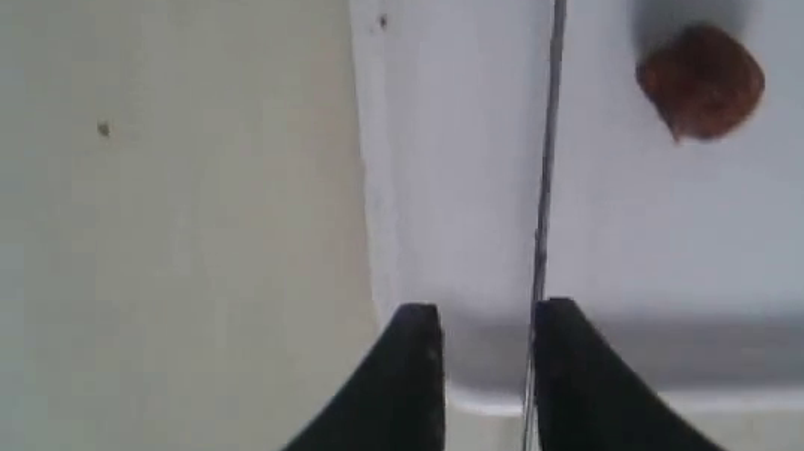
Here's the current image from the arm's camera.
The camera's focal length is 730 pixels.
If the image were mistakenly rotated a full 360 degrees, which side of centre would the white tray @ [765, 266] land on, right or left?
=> right
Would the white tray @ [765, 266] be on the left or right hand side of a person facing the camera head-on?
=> left
